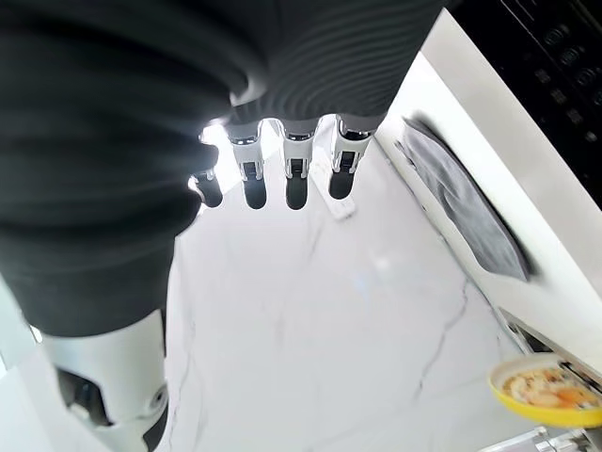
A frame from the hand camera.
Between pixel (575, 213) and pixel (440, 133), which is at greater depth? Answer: Pixel (440, 133).
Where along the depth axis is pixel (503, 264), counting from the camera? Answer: 42.5 centimetres.
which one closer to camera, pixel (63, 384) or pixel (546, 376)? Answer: Pixel (63, 384).
